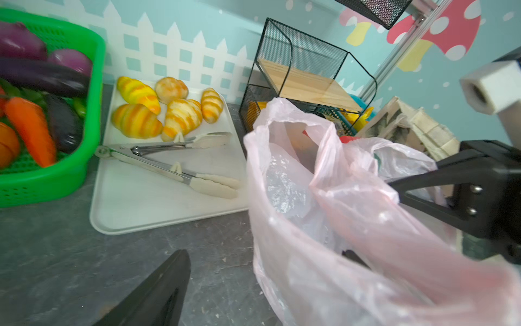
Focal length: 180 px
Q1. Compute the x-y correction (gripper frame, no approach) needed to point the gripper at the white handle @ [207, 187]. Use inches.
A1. It's 4.0 inches left and 4.4 inches down in the gripper's frame.

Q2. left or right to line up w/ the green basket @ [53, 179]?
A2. Pretty sure it's left.

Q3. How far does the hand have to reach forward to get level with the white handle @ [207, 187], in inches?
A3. 8.7 inches ahead.

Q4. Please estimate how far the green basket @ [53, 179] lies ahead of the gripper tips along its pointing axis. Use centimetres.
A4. 11.7 centimetres forward.

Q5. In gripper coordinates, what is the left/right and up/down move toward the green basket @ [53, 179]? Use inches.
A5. Move 9.4 inches left and 1.0 inches down.

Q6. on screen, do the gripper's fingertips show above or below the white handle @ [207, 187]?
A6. The gripper's fingertips appear below the white handle @ [207, 187] in the 2D image.

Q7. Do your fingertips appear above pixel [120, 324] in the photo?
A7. Yes.

